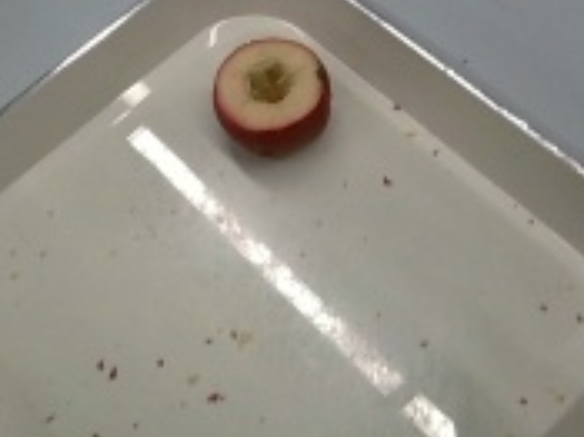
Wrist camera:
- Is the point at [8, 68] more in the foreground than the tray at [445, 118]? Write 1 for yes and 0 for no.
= 0
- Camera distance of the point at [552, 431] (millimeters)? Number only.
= 158
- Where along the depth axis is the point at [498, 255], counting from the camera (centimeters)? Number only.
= 17.4
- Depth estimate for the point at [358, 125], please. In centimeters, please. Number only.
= 19.0
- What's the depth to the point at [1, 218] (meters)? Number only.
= 0.188
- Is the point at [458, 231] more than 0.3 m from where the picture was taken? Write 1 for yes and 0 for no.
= 0
